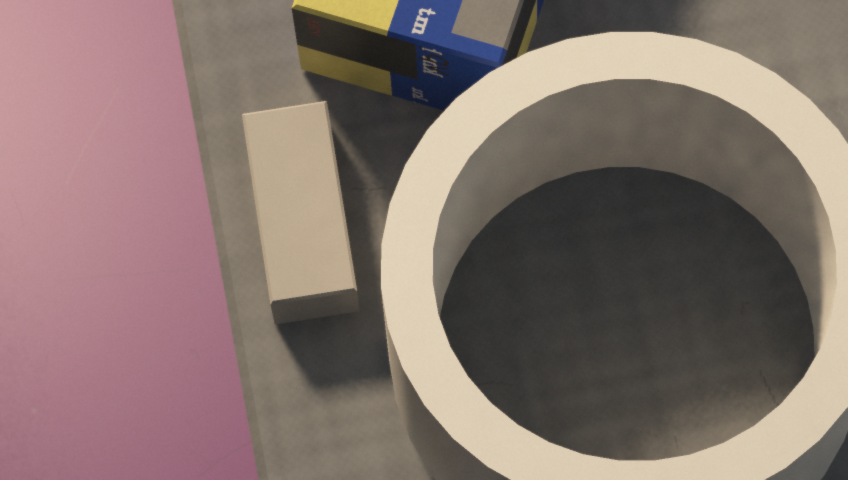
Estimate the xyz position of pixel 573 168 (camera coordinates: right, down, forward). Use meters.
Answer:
(0.031, -0.015, 0.679)

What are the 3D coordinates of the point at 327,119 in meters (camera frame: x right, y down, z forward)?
(-0.020, -0.024, 0.672)

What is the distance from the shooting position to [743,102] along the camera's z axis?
2.081 feet

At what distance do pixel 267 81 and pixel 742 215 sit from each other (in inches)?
4.02

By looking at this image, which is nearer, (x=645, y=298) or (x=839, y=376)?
(x=839, y=376)

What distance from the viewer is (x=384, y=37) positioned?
2.160 ft

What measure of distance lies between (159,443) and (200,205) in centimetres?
11.9

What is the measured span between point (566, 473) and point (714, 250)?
83 mm

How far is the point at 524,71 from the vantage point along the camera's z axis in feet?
2.092

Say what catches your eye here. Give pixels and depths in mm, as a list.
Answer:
- block (300, 212): 665 mm

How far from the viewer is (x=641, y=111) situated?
0.652 meters

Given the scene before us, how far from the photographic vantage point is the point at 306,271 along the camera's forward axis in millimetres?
661

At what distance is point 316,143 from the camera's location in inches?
26.38

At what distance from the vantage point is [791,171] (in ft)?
2.096

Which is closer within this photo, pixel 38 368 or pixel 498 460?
pixel 498 460

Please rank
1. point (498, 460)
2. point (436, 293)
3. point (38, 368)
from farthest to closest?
1. point (38, 368)
2. point (436, 293)
3. point (498, 460)

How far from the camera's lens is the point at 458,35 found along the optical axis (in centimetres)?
65.6

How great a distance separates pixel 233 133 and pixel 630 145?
8.3cm
